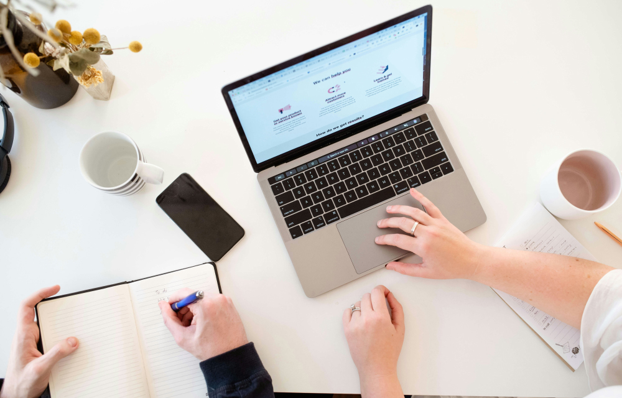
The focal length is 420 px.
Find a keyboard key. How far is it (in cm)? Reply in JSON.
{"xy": [366, 202], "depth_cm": 63.5}
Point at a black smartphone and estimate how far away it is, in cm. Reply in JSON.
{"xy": [200, 217], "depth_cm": 64.7}
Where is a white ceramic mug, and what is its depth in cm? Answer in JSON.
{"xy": [117, 164], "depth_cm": 63.9}
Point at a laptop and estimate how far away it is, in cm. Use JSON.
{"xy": [349, 147], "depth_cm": 64.5}
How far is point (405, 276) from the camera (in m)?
0.634
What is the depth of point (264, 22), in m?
0.709
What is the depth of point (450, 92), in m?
0.698
